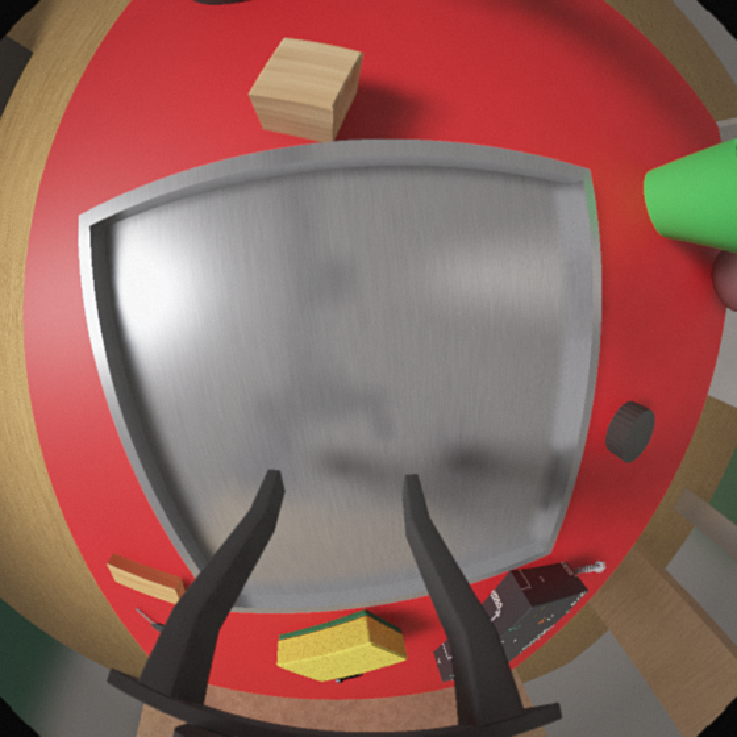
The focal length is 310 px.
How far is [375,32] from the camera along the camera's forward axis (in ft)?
0.297

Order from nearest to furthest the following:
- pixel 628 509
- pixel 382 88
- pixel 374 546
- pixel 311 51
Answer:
pixel 311 51, pixel 382 88, pixel 374 546, pixel 628 509

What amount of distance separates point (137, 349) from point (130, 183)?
0.084 m

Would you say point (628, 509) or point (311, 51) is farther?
point (628, 509)

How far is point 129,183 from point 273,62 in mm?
90

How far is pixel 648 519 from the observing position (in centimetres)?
23.8

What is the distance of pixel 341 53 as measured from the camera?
0.071 metres

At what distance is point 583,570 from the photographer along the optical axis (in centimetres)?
21.9

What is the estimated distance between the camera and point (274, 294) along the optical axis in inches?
4.81

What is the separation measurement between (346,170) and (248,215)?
46 mm

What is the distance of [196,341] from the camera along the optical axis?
123 mm

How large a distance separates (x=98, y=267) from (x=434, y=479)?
20.5 cm

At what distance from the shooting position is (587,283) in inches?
5.11

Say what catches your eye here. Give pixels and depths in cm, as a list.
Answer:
- tray (352,355): 13.4 cm
- key (154,623): 18.1 cm
- box (524,608): 16.7 cm
- cap (629,431): 15.4 cm
- sponge (342,646): 16.5 cm
- block (307,88): 7.5 cm

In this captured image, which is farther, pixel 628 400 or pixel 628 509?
pixel 628 509

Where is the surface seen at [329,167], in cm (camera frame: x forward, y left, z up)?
(10.8, 1.6, 8.4)

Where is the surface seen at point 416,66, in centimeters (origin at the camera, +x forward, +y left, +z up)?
(10.0, -2.4, 15.2)

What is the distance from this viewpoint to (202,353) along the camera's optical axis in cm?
12.4
